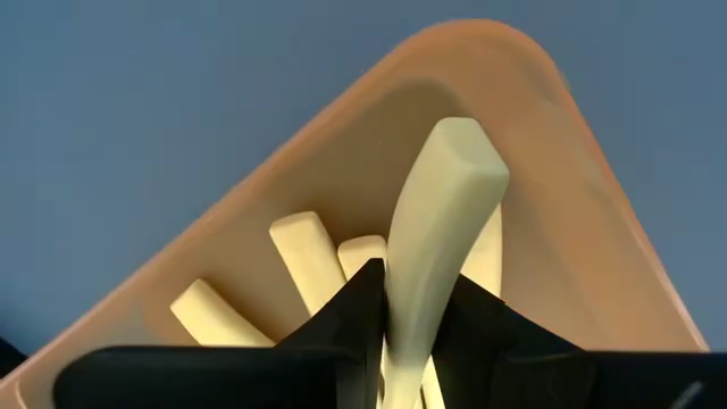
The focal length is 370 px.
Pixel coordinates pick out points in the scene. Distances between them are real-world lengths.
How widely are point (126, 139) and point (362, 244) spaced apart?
9.2 cm

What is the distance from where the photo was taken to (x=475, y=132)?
72 millimetres

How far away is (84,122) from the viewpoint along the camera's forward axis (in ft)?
0.419

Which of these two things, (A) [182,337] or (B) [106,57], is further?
(A) [182,337]

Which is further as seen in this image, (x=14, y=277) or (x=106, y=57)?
(x=14, y=277)

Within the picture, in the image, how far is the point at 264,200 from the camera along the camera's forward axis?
0.141m

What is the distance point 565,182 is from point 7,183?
205 millimetres

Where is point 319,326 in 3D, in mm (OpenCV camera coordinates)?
(-8, 21, 65)

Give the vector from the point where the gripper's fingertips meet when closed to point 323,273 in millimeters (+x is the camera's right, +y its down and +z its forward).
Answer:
(-26, 4, 21)

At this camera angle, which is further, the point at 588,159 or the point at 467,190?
the point at 588,159

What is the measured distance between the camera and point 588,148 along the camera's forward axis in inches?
5.06

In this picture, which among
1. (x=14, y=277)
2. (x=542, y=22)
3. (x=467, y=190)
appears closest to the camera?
(x=467, y=190)

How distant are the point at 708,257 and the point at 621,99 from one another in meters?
0.077

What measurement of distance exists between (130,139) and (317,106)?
68 mm

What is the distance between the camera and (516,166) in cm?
13.2

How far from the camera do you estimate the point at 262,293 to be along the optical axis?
15.4cm

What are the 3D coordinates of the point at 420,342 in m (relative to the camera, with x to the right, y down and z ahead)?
(0.013, 0.031, 0.086)

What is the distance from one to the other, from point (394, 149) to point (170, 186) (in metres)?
0.085

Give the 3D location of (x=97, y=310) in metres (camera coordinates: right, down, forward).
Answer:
(-0.122, 0.046, 0.164)

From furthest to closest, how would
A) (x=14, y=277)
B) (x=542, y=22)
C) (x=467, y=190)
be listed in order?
(x=14, y=277)
(x=542, y=22)
(x=467, y=190)

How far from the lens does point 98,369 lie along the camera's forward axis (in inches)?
1.40

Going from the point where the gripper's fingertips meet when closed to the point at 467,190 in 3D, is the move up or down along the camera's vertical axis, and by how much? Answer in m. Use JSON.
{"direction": "up", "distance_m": 0.022}

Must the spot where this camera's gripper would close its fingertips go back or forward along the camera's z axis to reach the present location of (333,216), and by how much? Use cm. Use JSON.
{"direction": "forward", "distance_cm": 3.2}

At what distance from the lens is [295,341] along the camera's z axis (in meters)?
0.060

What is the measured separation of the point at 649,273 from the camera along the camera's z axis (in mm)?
146

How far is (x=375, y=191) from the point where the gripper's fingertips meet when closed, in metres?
0.038
